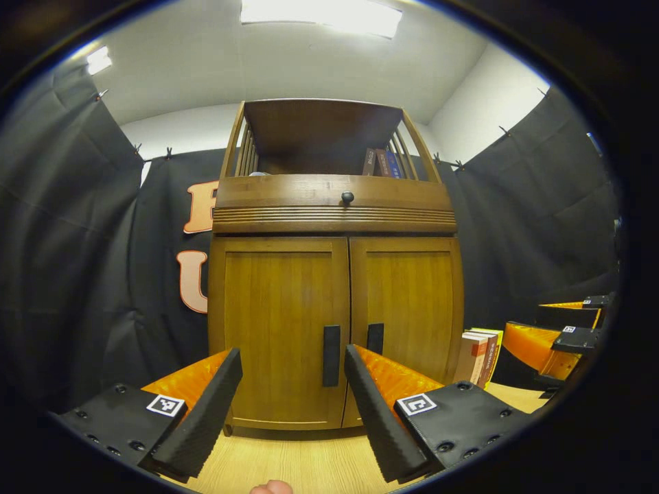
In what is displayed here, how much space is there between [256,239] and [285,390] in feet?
1.215

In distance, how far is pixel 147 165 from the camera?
943mm

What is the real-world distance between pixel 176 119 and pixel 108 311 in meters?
2.485

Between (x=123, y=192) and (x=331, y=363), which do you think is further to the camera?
(x=123, y=192)

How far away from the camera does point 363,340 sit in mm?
405

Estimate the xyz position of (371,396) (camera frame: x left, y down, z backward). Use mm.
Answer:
(-24, 81, -82)

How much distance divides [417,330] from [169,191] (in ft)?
4.183

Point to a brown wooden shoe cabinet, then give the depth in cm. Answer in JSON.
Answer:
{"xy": [333, 212], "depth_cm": 46.6}

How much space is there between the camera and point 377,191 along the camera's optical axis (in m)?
0.498

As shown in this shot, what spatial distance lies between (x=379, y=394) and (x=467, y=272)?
1226 millimetres

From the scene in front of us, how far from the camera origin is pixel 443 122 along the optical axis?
179.9 centimetres

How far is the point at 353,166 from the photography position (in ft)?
3.212

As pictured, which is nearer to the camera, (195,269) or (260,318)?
(260,318)

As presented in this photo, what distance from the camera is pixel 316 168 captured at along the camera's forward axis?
969 mm

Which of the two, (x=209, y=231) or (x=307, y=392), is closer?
(x=307, y=392)

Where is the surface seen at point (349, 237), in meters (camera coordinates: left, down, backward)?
(-0.042, -0.024, -0.463)

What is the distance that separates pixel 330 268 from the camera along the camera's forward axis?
43.9cm

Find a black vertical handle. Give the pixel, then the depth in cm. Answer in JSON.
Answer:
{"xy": [331, 355], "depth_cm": 36.4}

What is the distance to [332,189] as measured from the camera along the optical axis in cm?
48.7
